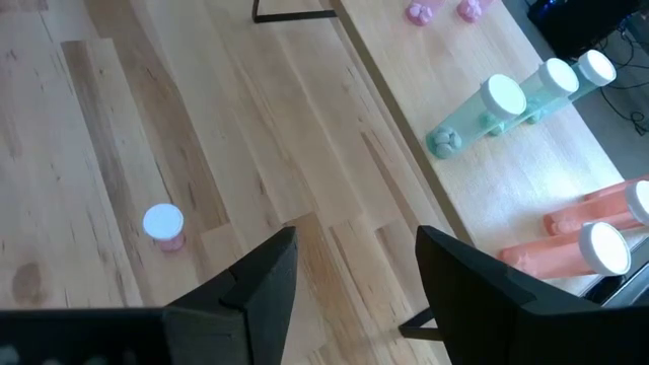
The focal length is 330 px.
Prompt: to point at the white cap at (x=602, y=243) how must the gripper move in left right and up down
Response: Right: 12.2 centimetres, down: 2.8 centimetres.

Prompt: In this image, is the pink bottle at (x=584, y=252) less than 6 centimetres from the tips of the fingers? Return a boolean.
Response: False

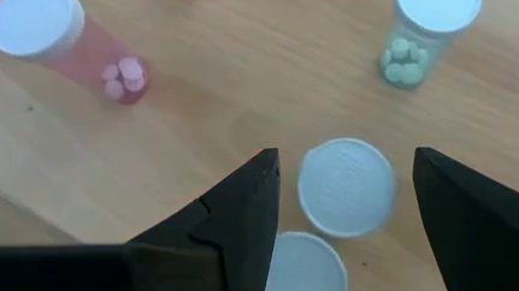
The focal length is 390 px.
Prompt: to point at the pink bottle at (x=41, y=30) how must the gripper move in left right and up down
Response: Left: 9.5 centimetres, up: 3.3 centimetres.

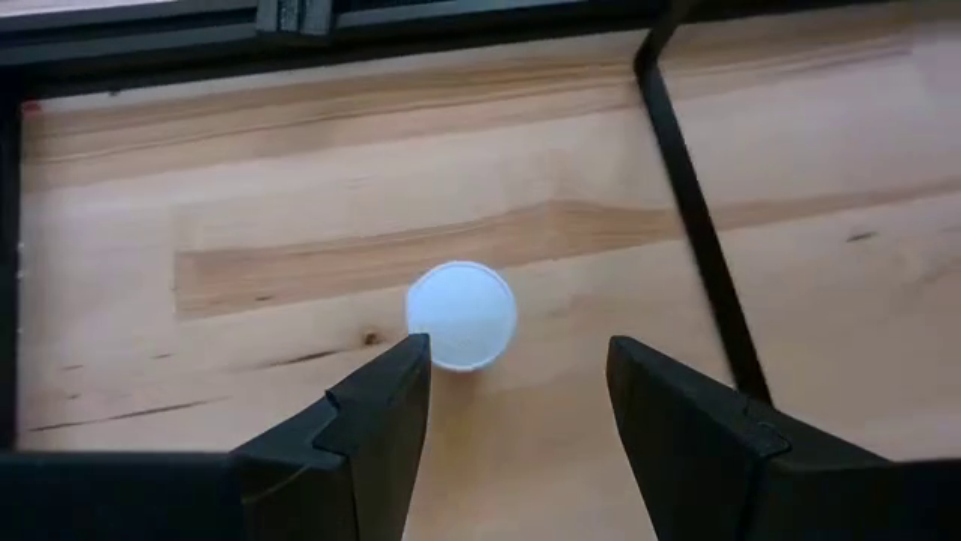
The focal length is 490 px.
Prompt: to point at the white cap at (x=461, y=308) how must the gripper move in left right and up down
Response: Left: 1.5 centimetres, up: 0.8 centimetres.

